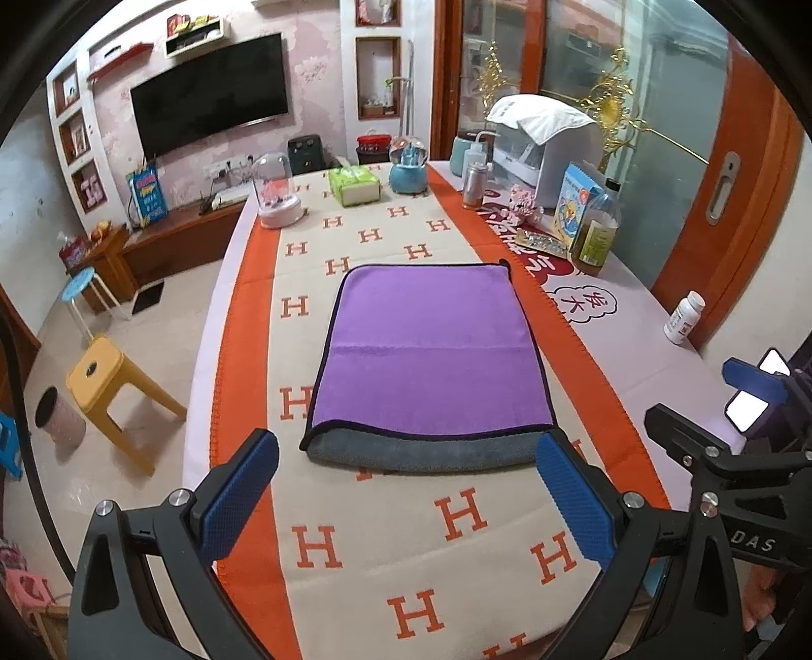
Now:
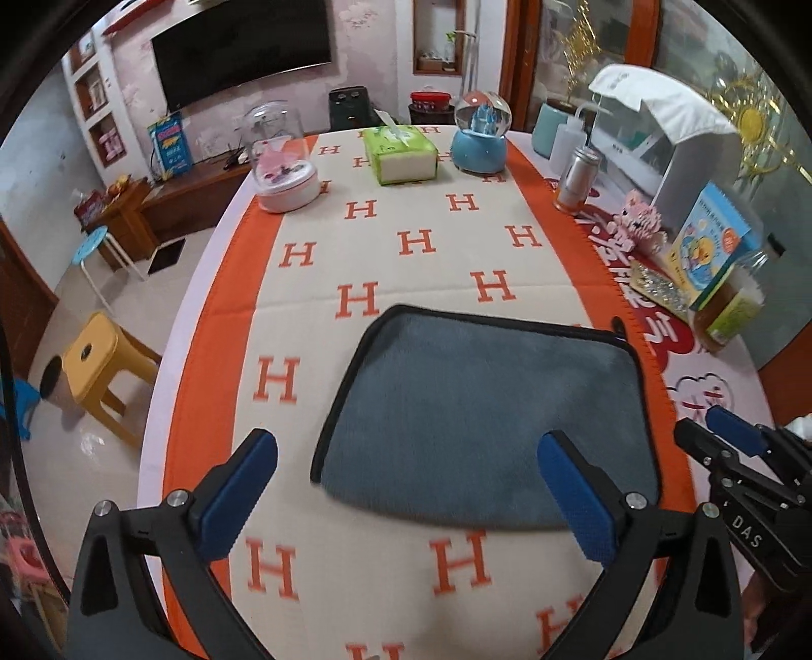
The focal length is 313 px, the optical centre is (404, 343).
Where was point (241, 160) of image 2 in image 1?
[215, 206]
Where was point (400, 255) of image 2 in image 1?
[361, 243]
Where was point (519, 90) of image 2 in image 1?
[448, 124]
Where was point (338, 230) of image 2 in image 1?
[319, 234]
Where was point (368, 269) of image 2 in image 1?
[342, 251]
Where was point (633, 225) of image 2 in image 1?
[516, 206]
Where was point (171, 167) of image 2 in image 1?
[148, 214]
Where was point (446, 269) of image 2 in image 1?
[389, 246]
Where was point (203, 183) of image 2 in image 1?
[180, 227]
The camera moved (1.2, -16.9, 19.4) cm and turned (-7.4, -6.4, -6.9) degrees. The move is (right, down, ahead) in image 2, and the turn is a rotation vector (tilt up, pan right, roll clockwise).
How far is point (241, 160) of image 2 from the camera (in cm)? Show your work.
Same point in image 1: (215, 206)
Lens distortion: too large to triangulate
Estimated depth: about 137.8 cm
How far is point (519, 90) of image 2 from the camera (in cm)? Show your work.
Same point in image 1: (448, 124)
Lens distortion: too large to triangulate
Estimated depth: about 96.0 cm
